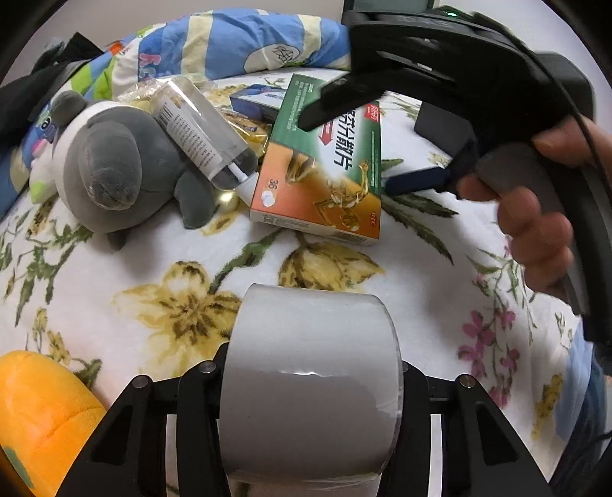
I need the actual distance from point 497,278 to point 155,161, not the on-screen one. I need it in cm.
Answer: Roughly 28.5 centimetres in a straight line.
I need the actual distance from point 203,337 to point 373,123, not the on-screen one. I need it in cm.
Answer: Roughly 20.3 centimetres in a straight line.
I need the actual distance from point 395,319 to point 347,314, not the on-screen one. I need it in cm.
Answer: Roughly 6.6 centimetres in a straight line.
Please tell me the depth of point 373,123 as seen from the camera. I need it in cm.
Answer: Looks like 16.9 centimetres.
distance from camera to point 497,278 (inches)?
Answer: Roughly 6.2 inches.
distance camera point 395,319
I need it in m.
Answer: Estimated at 0.134 metres.
